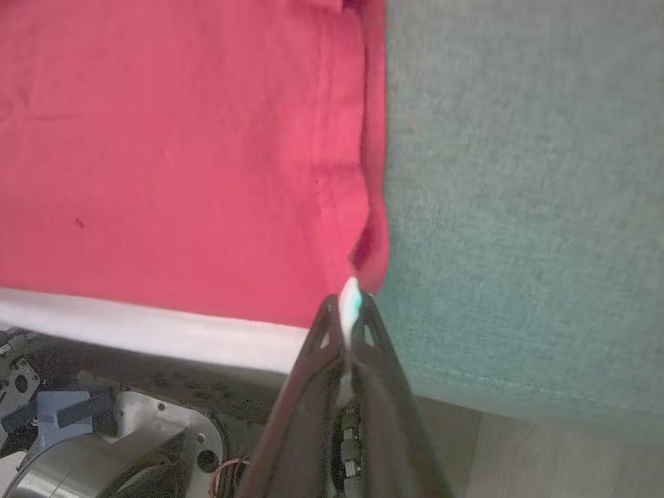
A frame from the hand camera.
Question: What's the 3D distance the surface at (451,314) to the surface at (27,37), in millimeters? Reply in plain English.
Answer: Taking depth into account, the surface at (451,314) and the surface at (27,37) are 257 millimeters apart.

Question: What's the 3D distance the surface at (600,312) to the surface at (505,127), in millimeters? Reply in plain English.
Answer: Taking depth into account, the surface at (600,312) and the surface at (505,127) are 79 millimeters apart.

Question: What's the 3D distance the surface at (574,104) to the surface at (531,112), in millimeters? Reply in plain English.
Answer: Taking depth into account, the surface at (574,104) and the surface at (531,112) are 15 millimeters apart.

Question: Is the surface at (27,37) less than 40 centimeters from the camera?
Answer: yes

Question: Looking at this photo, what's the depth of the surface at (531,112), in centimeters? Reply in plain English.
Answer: The z-distance from the camera to the surface at (531,112) is 12.9 centimeters.

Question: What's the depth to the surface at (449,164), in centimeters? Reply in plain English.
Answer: The depth of the surface at (449,164) is 13.7 centimeters.

